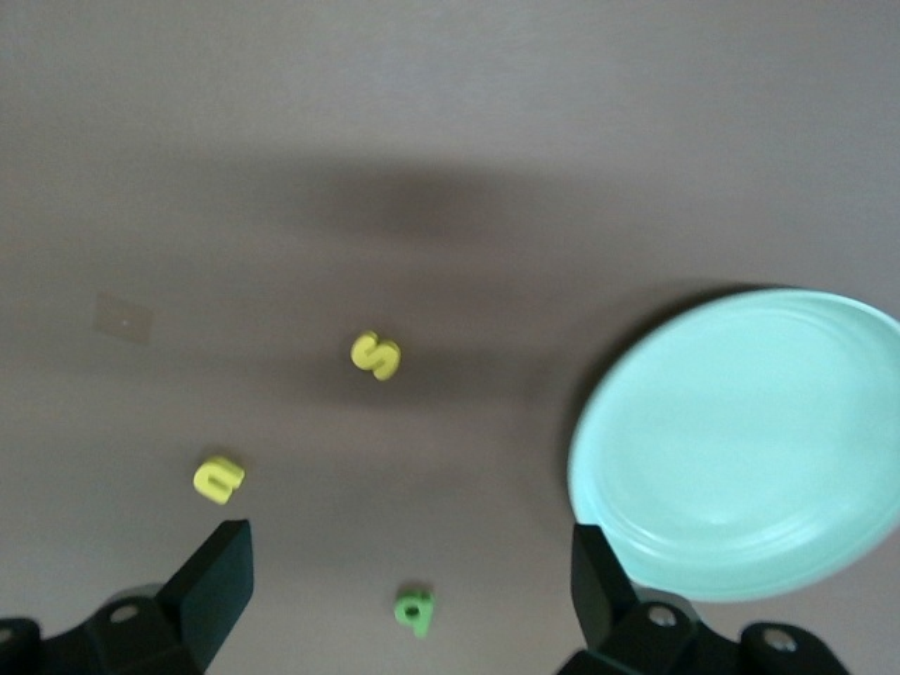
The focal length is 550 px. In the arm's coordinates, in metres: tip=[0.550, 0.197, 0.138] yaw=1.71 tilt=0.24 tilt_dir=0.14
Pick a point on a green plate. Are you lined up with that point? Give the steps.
Green plate: pixel (744, 442)
Spot straight below the gripper: (430, 358)
Offset right in the image ≈ 0.181 m
Offset up in the image ≈ -0.054 m
Image right, in the arm's axes = (cos(yaw), sin(yaw)) = (cos(1.71), sin(1.71)) = (-0.139, 0.990)
Image up, in the arm's axes = (-sin(yaw), cos(yaw)) = (-0.990, -0.139)
Move = offset right × image right + offset up × image up = 0.181 × (-0.139, 0.990) + (-0.054) × (-0.990, -0.139) = (0.028, 0.187) m
Goal = tip + move = (0.550, 0.197) + (0.028, 0.187) = (0.578, 0.384) m
Length of the move = √(0.028² + 0.187²) = 0.189 m
Lined up (within 0.02 m)? 0.189 ≥ 0.02, so no
